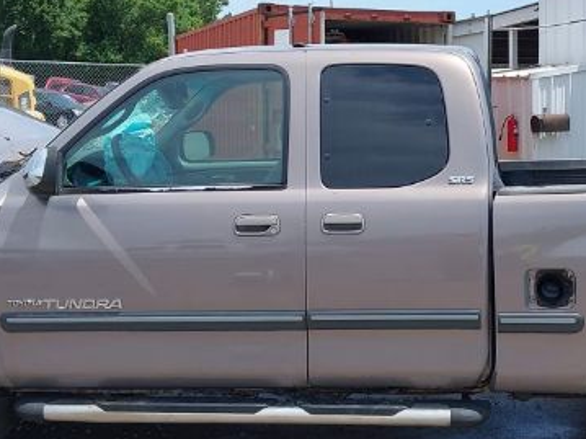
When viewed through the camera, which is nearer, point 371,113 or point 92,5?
point 371,113

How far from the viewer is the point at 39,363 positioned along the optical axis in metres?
4.92

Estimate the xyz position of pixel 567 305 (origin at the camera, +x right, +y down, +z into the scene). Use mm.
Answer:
(1106, 350, 4502)

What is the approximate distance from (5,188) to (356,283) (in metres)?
1.56

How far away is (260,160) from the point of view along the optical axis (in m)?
4.87

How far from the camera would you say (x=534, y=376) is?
15.0ft

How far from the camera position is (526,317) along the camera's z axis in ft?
14.8

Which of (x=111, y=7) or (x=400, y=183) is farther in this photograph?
(x=111, y=7)

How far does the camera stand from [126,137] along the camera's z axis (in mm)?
5010

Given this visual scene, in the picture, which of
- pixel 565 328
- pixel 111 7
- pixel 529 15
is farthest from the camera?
pixel 111 7

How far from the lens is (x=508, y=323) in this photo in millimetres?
4540

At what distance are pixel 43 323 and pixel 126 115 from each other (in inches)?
37.4

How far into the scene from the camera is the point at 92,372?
4.91 metres

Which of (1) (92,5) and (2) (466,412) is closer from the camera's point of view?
(2) (466,412)

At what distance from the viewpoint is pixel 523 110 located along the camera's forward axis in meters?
15.1

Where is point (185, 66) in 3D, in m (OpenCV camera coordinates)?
(-0.46, -0.66, 4.94)

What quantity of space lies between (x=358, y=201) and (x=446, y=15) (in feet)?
51.7

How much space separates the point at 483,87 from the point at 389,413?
4.90ft

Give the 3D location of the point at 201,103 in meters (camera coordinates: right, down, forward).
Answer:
(-0.39, -0.51, 4.99)

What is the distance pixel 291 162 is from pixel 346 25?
55.8 feet

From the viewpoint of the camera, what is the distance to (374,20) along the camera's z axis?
770 inches

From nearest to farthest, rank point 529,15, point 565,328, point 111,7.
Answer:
point 565,328 → point 529,15 → point 111,7

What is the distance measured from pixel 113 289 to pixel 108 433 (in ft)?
5.08
